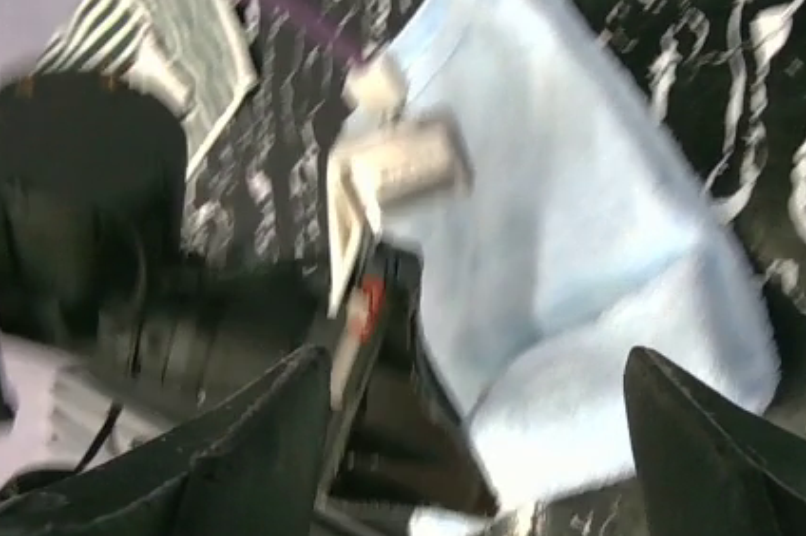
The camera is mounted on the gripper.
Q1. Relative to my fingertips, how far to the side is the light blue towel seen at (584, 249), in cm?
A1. 4.7 centimeters right, more or less.

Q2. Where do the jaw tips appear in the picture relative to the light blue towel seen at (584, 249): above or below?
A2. In the picture, the jaw tips are below the light blue towel seen at (584, 249).

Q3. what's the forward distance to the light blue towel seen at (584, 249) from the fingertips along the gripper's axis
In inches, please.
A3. About 5.5 inches.

